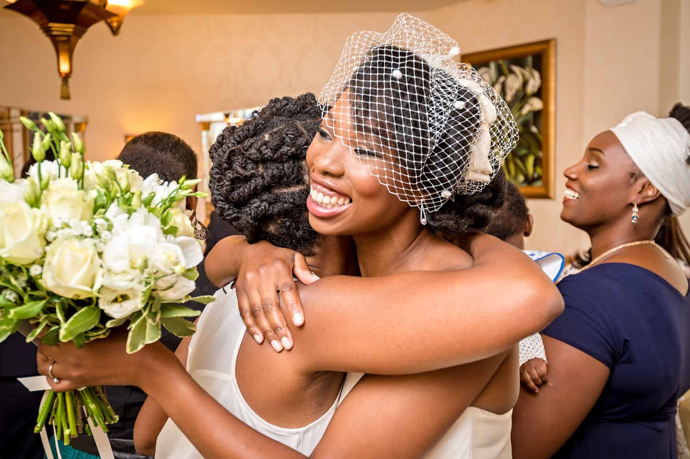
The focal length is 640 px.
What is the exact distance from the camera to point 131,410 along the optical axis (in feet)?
6.52

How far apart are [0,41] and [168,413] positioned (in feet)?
24.3

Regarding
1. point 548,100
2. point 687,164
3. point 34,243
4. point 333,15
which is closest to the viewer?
point 34,243

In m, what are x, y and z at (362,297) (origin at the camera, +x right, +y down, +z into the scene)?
(0.03, 0.12, 1.09)

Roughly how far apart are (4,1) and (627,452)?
7.11 m

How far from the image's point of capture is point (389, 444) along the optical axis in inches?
43.1

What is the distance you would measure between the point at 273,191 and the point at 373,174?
26 centimetres

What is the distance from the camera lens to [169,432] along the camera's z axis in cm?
134

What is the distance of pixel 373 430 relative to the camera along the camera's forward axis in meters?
1.10

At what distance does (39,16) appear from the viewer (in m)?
3.63

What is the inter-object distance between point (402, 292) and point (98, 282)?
48cm

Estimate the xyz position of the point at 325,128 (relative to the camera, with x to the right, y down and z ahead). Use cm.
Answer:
(-4, -20, 125)

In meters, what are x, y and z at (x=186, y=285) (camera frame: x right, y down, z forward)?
(-0.27, 0.10, 1.10)

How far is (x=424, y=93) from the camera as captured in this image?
1218mm

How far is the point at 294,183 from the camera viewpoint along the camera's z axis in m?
1.35

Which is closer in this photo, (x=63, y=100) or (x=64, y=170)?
(x=64, y=170)

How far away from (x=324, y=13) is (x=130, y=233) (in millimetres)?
6842

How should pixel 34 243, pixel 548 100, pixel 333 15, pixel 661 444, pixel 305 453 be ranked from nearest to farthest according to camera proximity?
pixel 34 243 → pixel 305 453 → pixel 661 444 → pixel 548 100 → pixel 333 15

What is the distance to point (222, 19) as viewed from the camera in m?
7.36

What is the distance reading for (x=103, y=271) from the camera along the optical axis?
1.00 metres

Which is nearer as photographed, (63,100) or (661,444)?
(661,444)

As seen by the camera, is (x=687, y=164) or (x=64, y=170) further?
(x=687, y=164)

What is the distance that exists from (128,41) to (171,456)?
6808 mm
